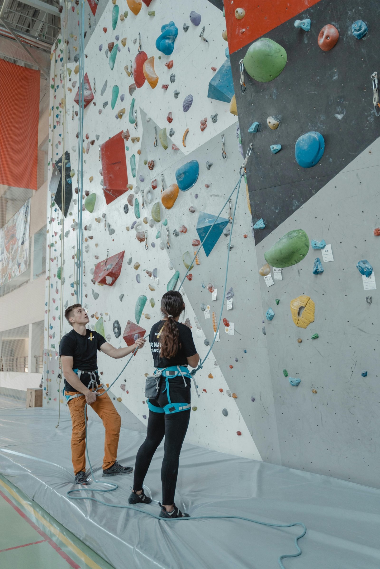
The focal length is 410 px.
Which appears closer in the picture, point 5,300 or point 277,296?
point 277,296

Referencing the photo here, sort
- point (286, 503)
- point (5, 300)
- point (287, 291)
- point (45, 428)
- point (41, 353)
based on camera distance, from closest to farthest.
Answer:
point (286, 503) < point (287, 291) < point (45, 428) < point (41, 353) < point (5, 300)

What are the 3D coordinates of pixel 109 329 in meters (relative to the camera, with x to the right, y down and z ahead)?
(-0.88, 0.50, 4.46)

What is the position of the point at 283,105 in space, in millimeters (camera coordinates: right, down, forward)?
(569, -1087, 2486)

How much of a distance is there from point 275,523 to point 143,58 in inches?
153

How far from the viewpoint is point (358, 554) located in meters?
1.49

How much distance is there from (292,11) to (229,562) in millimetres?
2797

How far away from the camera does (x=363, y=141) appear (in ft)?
6.99

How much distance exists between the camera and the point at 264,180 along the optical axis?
2617 millimetres

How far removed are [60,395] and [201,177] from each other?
3782mm

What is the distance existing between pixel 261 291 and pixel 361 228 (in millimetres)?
758

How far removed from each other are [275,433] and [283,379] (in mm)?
367

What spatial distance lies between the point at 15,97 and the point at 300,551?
7287 mm

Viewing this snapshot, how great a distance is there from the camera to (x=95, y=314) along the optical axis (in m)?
4.73

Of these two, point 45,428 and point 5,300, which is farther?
point 5,300

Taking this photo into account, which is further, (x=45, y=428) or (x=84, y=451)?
(x=45, y=428)

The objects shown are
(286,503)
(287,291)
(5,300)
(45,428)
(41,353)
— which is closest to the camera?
(286,503)

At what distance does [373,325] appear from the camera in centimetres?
212

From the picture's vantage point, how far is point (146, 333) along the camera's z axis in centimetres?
384

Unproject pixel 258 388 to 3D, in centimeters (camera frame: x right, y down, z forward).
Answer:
(46, 70, 273)

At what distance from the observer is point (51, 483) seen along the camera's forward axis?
2361 millimetres

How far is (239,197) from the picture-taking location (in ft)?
9.36

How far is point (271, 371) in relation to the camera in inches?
103
